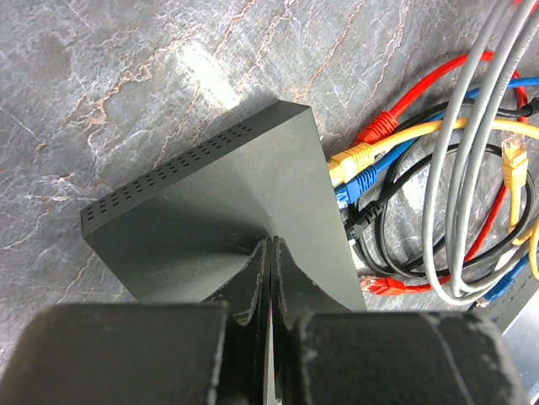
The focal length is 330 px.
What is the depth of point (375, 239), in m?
0.231
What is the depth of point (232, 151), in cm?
12.7
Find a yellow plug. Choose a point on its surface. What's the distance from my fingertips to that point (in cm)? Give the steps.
Where the fingertips would meet: at (270, 245), depth ≈ 14.9 cm
Yellow plug: at (345, 164), depth ≈ 16.7 cm
Forward = object depth - fingertip depth = 16.7 - 14.9 = 1.8 cm
Right of the fingertips ≈ 3.8 cm
Down from the fingertips ≈ -3.8 cm
Straight-line distance = sqrt(forward^2 + right^2 + down^2) = sqrt(1.8^2 + 3.8^2 + (-3.8)^2) = 5.7 cm
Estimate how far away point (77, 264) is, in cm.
13.8
